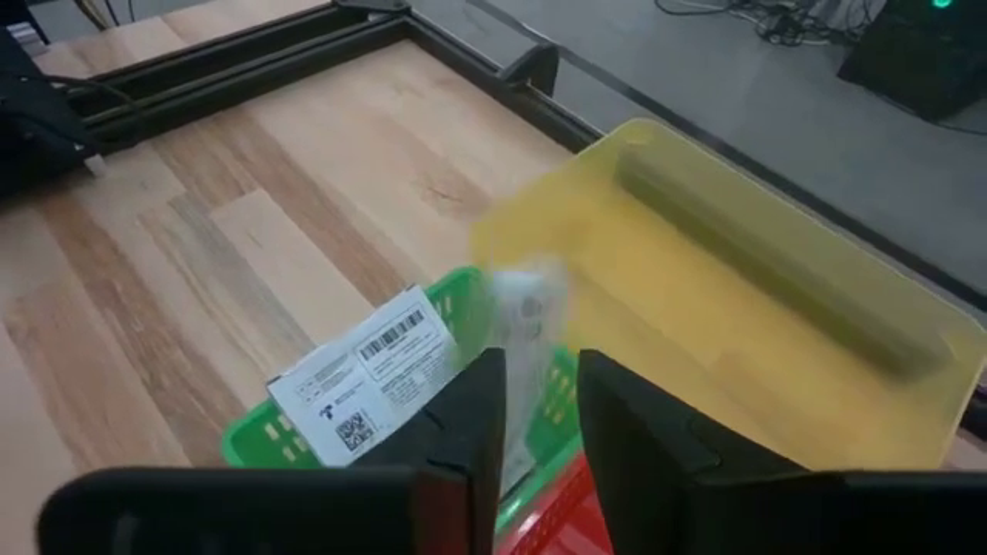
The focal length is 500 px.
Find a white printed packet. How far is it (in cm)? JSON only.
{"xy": [372, 376], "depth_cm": 23.7}
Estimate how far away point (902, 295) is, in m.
0.30
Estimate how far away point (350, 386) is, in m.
0.23
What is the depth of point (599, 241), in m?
0.38
